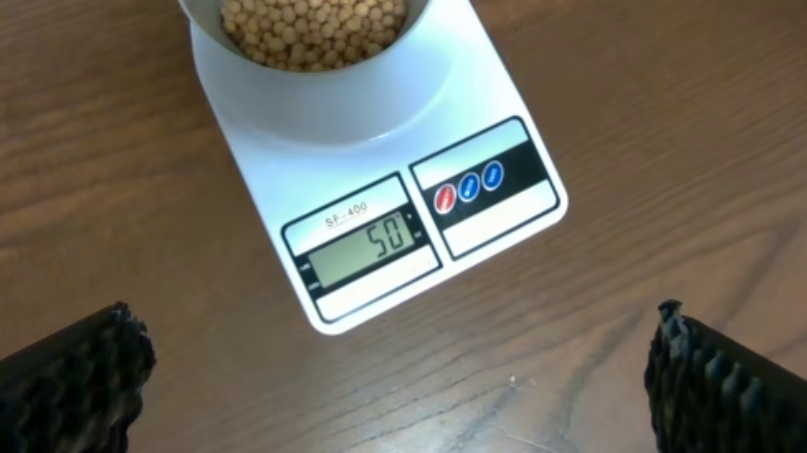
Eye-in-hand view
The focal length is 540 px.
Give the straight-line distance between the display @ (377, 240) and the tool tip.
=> 7.2 in
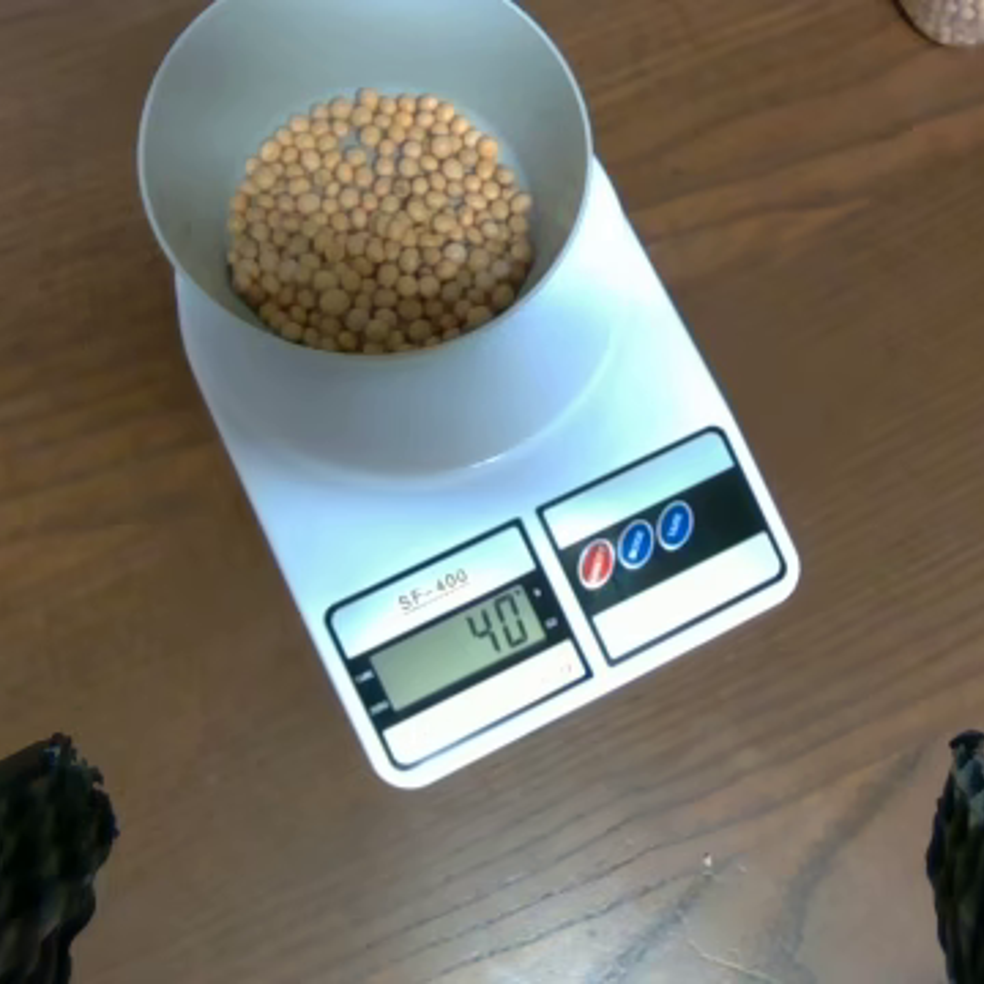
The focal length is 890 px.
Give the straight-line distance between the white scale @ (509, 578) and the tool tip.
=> 7.3 in
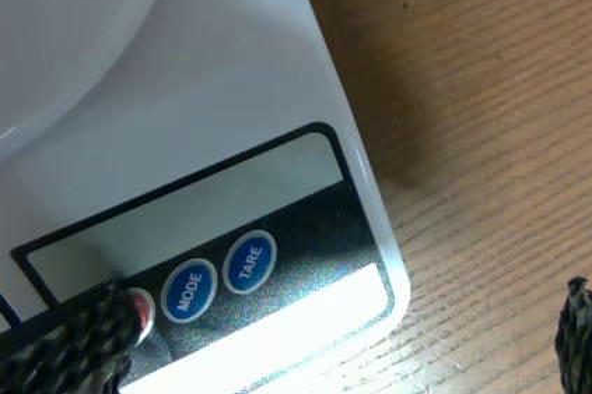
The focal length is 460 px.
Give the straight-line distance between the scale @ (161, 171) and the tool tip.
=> 1.9 in
